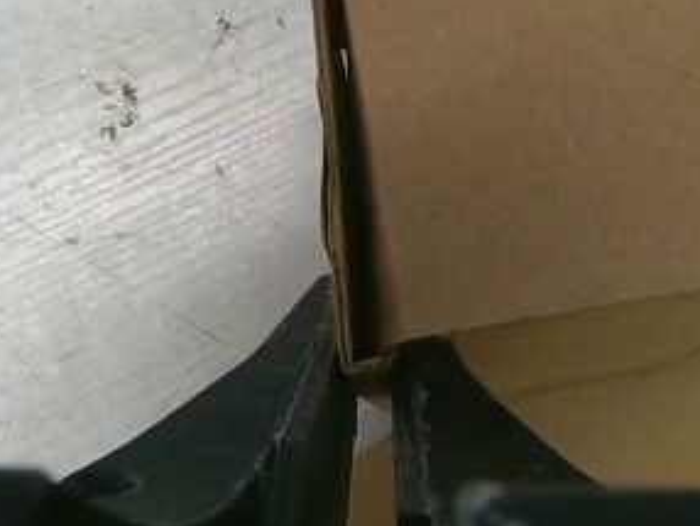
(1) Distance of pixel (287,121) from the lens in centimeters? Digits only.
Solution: 19.8
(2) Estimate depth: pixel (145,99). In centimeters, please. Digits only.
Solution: 19.6
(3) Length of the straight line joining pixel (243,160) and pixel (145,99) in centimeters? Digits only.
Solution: 2.3
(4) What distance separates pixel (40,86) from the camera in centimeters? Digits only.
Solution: 19.4
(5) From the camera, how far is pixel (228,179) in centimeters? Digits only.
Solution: 19.8
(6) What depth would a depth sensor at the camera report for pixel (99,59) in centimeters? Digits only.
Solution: 19.4
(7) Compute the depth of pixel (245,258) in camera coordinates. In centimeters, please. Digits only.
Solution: 19.8
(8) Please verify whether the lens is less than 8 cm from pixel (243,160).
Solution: Nope.
